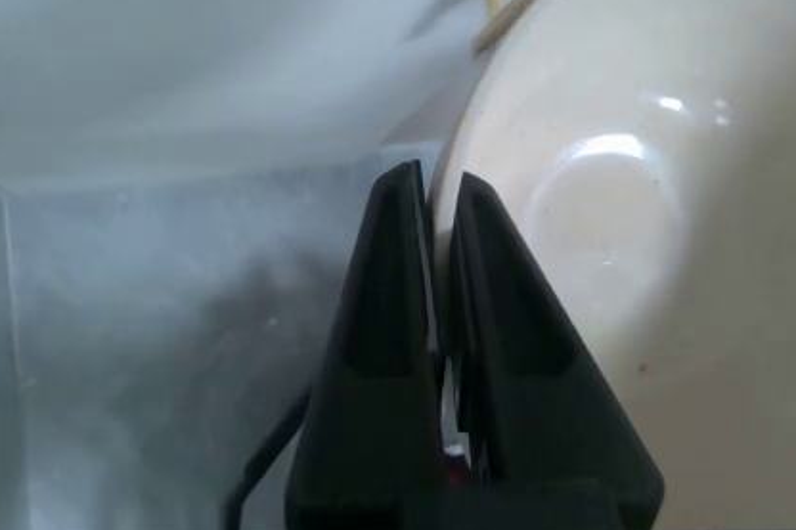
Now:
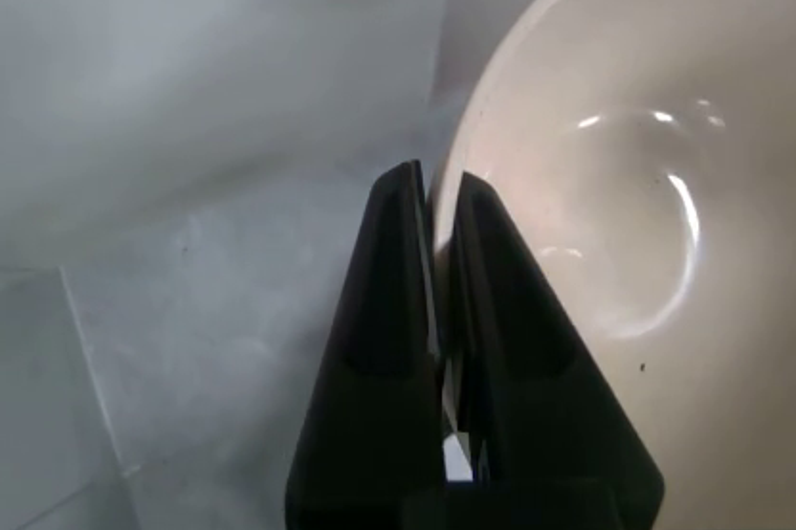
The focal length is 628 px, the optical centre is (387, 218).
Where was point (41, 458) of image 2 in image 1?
out of view
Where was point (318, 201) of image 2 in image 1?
[248, 194]
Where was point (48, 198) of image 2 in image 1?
[90, 150]
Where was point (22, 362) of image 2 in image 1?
out of view
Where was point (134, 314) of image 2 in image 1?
[65, 250]
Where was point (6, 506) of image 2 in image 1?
out of view
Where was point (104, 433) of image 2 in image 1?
[12, 347]
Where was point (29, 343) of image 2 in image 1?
out of view
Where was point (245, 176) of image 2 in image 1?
[216, 165]
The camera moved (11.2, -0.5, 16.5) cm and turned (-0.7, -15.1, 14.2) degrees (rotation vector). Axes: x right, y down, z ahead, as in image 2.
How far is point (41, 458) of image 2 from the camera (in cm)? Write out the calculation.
In image 1: out of view, so can't triangulate
Depth by eye ≈ 54.9 cm
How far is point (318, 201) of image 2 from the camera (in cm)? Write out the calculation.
In image 1: (248, 194)
Lens distortion: small
Without the rotation = (248, 194) rotated by (0.7, 15.1, -14.2) degrees = (412, 201)
Disparity in x = 412 - 318 = 94 px
Pixels from centre = 412 - 387 = 25 px
Depth = (focal length · move right - pixels from centre · move ahead) / disparity = (628 · 11.2 - 25 · 16.5) / 94 = (7033.6 - 412.5) / 94 = 6621.1 / 94 = 70.4 cm
